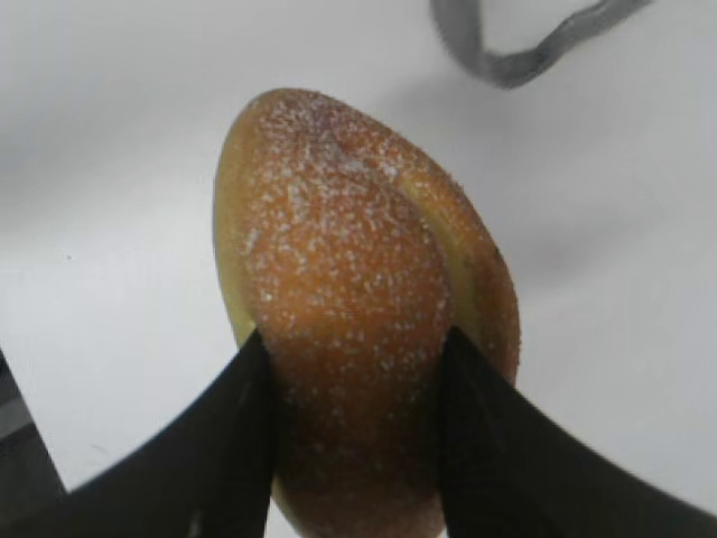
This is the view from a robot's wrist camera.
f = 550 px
Query: Say the depth of point x=212, y=271. Report lengths in inches. Answer in a sentence.
Result: It's 11.2in away.
Query: the camera and point x=338, y=214 less than 2in apart?
Result: no
Query: how about point x=347, y=397, is it farther than 6.6in from the camera
Result: no
